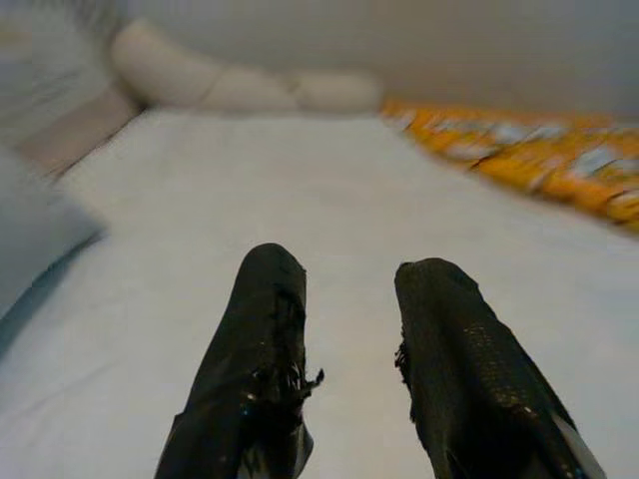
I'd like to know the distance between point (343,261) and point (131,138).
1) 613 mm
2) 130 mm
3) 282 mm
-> 1)
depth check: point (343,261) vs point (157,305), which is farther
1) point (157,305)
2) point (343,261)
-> 2)
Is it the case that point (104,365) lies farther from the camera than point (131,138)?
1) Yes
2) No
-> 2)
